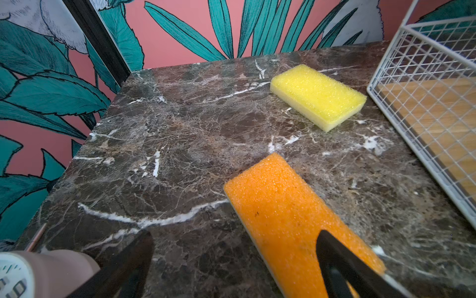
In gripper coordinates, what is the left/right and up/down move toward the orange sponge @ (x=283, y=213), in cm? right 4.2; down 2.6
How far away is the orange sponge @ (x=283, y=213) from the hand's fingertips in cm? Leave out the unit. 6.4
